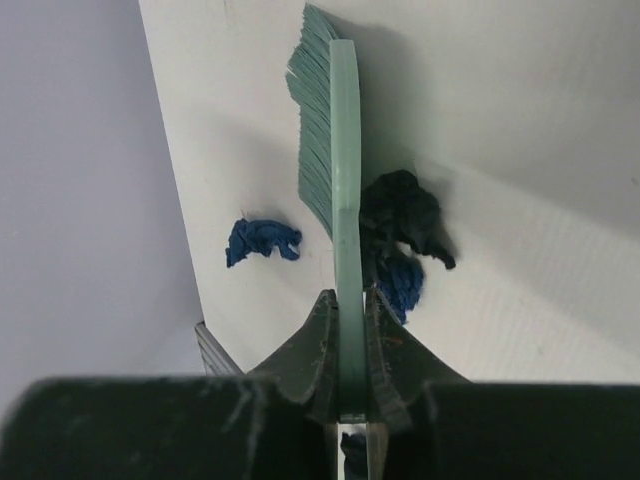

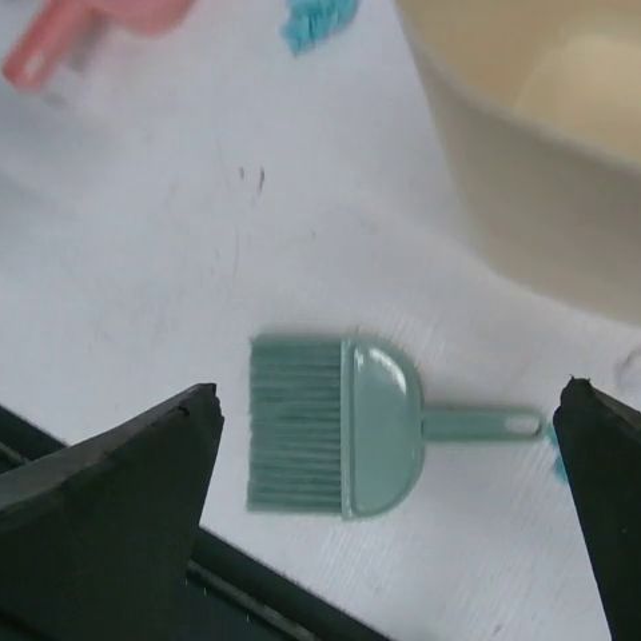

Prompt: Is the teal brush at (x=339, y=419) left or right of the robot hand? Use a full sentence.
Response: From the hand's current position, the teal brush at (x=339, y=419) is to the left.

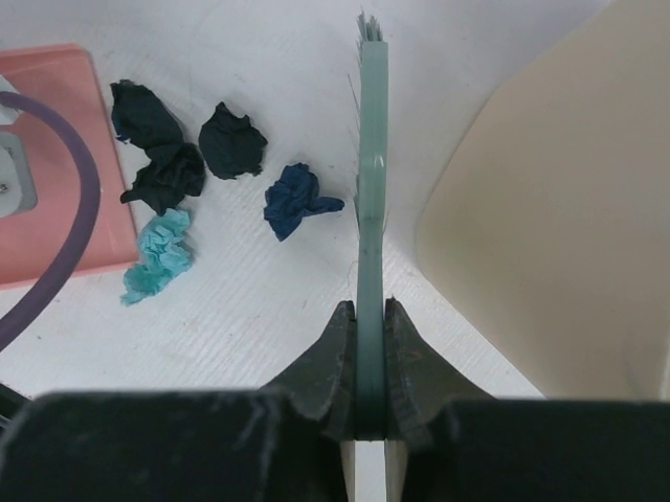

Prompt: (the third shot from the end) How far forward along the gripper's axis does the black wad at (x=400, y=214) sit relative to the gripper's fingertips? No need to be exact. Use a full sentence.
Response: Ignoring sideways offset, the black wad at (x=400, y=214) is ahead of the fingertips along the gripper's pointing direction by 58 mm.

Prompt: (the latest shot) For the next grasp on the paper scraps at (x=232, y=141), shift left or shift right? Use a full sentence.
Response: Relative to the end effector, the paper scraps at (x=232, y=141) falls on the left.

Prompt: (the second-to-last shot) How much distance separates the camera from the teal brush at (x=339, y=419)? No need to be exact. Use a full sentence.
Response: The z-distance from the camera to the teal brush at (x=339, y=419) is 387 mm.

